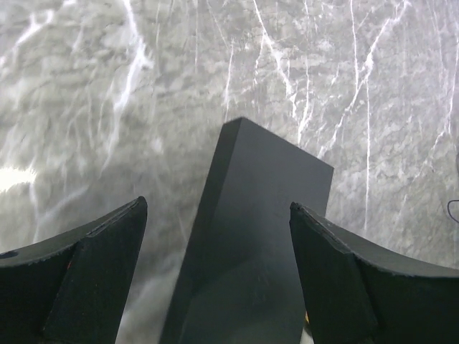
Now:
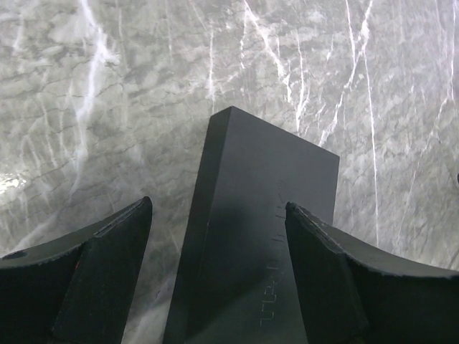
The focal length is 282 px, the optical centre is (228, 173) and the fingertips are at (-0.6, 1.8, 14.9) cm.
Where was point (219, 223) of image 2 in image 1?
[224, 216]
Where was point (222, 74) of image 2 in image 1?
[237, 86]
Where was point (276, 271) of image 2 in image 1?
[269, 261]
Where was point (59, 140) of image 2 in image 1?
[98, 125]
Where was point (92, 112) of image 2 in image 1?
[127, 106]
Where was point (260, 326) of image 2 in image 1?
[253, 306]
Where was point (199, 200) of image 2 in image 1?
[209, 193]
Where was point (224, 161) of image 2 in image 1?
[233, 162]
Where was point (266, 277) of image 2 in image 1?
[259, 265]
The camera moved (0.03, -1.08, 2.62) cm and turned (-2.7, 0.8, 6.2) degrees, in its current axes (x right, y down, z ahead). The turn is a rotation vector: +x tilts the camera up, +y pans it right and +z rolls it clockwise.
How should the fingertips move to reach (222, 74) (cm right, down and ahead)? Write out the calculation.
In image 1: (237, 86)
Lens distortion: small
Corrected for the turn = (237, 86) rotated by (2.7, -0.8, -6.2) degrees = (223, 71)
Disparity in y = 71 - 74 = -3 px, too small to triangulate
Estimated depth ≈ 18.8 cm
Right of the camera = (x - centre x) · depth / focal length = (222 - 228) · 18.8 / 282 = -0.4 cm
Down from the camera = (y - centre y) · depth / focal length = (74 - 173) · 18.8 / 282 = -6.6 cm
Offset = (right, down, depth) - fingertips = (-0.4, -6.6, 18.8) - (-0.6, 1.8, 14.9) = (0.2, -8.4, 3.9) cm
Would closing now pinch that exact spot? no
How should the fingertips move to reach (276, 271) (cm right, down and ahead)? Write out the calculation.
In image 1: (269, 261)
Lens distortion: small
Corrected for the turn = (269, 261) rotated by (2.7, -0.8, -6.2) degrees = (273, 242)
Disparity in y = 242 - 271 = -29 px
Pixels from centre = 242 - 173 = 69 px
Depth = (focal length · move down - pixels from centre · move ahead) / disparity = (282 · (-1.08) - 69 · 2.62) / (-29) = (-304.56 - 180.78) / (-29) = -485.34 / (-29) = 16.7 cm
Right of the camera = (x - centre x) · depth / focal length = (276 - 228) · 16.7 / 282 = 2.8 cm
Down from the camera = (y - centre y) · depth / focal length = (271 - 173) · 16.7 / 282 = 5.8 cm
Offset = (right, down, depth) - fingertips = (2.8, 5.8, 16.7) - (-0.6, 1.8, 14.9) = (3.4, 4.0, 1.8) cm
Would closing now pinch that exact spot? no
